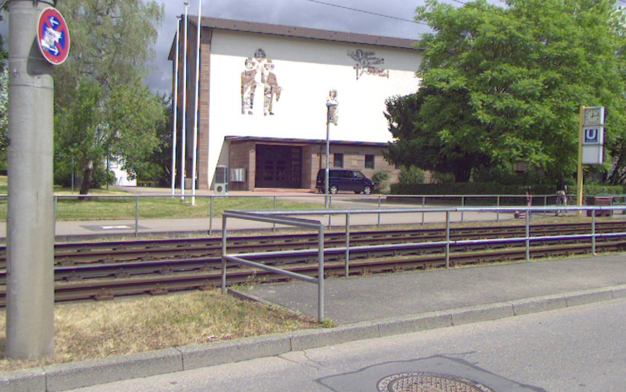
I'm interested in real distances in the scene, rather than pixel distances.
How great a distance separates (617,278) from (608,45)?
3118 centimetres

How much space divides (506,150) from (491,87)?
9.48ft

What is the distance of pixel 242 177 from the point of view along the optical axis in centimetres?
4686

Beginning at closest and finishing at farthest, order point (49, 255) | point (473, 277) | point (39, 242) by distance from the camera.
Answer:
point (473, 277) < point (49, 255) < point (39, 242)

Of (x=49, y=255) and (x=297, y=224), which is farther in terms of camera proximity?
(x=297, y=224)

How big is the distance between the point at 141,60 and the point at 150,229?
23.9 metres

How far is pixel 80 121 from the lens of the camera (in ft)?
70.3

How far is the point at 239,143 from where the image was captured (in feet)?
153

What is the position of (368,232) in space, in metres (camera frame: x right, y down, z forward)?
(1.31, 0.85, 14.37)

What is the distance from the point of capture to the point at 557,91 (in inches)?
1061

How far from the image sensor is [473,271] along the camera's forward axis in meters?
8.57

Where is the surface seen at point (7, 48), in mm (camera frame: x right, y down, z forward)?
(-16133, -7494, 28968)

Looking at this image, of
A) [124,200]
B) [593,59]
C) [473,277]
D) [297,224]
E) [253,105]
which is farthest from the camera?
[253,105]

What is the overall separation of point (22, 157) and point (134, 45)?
22147 mm

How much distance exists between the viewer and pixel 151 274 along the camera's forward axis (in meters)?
8.77

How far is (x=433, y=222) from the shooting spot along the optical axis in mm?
19446

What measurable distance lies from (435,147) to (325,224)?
45.1 feet

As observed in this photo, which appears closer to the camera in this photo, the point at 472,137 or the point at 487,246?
the point at 487,246

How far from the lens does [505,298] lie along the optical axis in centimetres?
691

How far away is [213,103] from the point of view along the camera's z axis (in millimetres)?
52075

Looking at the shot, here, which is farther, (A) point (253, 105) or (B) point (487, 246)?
(A) point (253, 105)

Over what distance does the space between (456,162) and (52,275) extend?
26.3 m

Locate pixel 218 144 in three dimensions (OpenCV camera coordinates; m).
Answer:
(-8.66, -4.49, 52.43)
